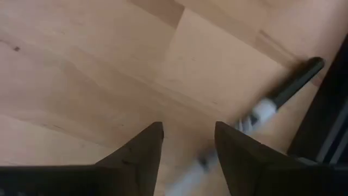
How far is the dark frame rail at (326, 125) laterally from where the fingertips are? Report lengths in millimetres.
right: 88 mm

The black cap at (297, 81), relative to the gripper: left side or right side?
right

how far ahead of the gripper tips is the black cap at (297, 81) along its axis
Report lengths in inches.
0.5 in

